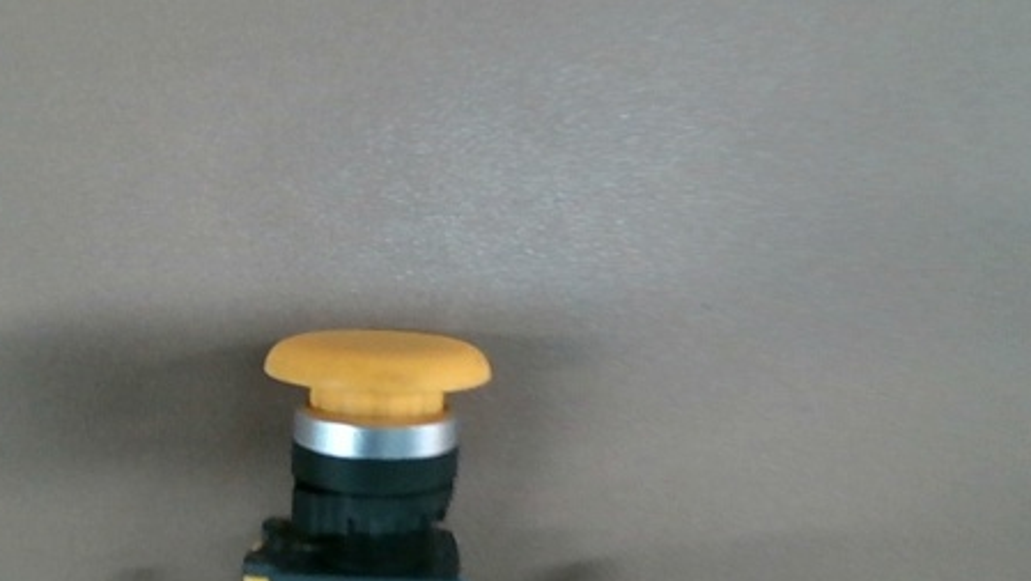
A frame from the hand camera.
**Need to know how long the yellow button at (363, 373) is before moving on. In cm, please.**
4.0

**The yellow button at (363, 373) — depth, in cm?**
15.3

